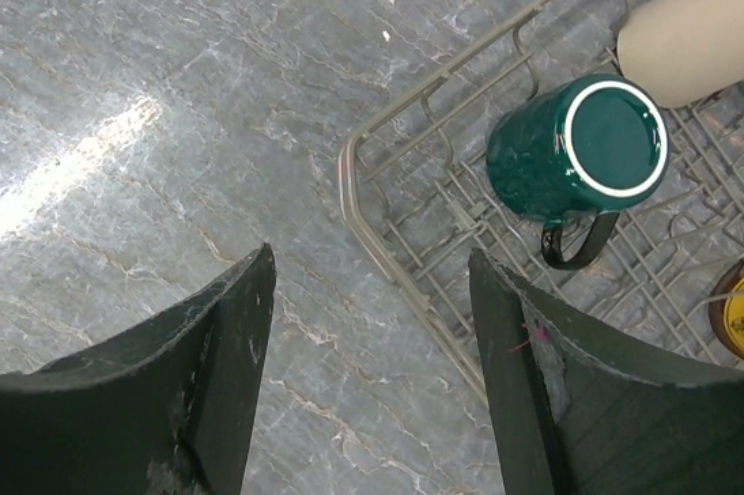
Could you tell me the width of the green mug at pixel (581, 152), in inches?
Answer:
~4.4 in.
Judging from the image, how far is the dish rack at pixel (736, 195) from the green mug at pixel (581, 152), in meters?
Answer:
~0.227 m.
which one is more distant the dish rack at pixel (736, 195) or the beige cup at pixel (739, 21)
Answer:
The dish rack.
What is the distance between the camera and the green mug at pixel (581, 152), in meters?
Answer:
~0.302 m.
